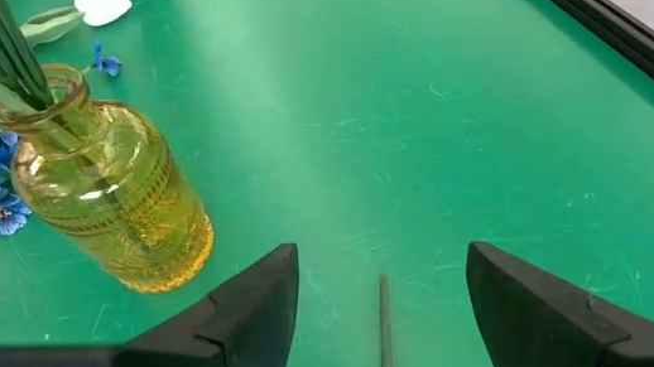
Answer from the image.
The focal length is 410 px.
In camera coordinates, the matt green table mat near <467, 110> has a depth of 12.1 inches.
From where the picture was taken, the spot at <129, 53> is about 14.6 inches away.
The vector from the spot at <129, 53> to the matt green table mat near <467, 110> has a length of 11.7 inches.
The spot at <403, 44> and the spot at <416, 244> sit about 7.6 inches from each other.
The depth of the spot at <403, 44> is 14.0 inches.
